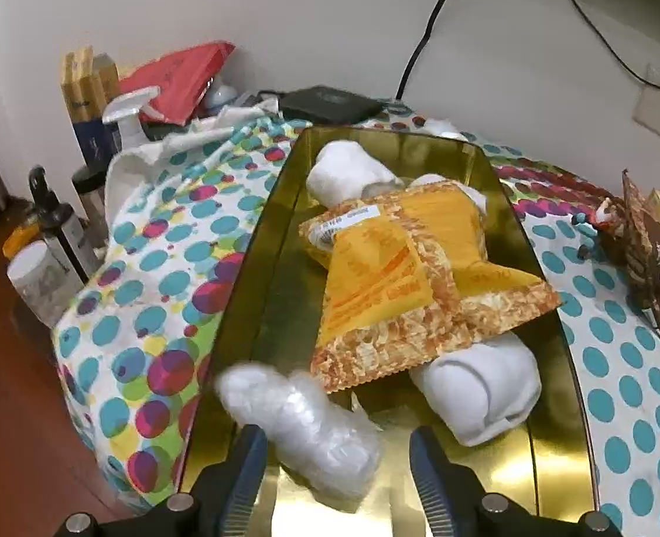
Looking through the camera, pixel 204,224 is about 28.3 centimetres away.
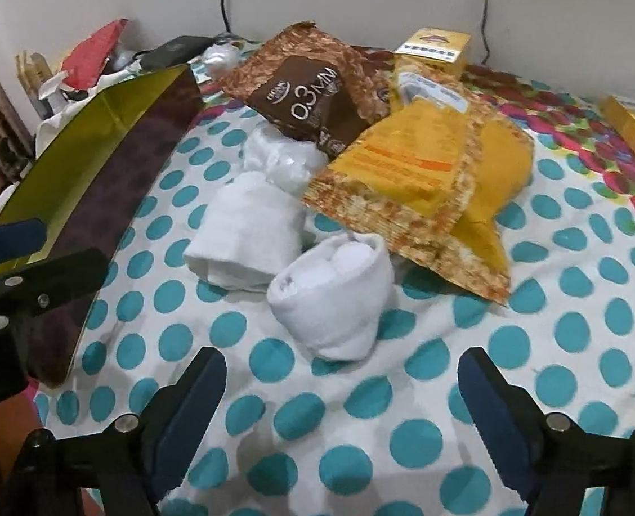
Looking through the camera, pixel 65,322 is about 18.7 centimetres away.
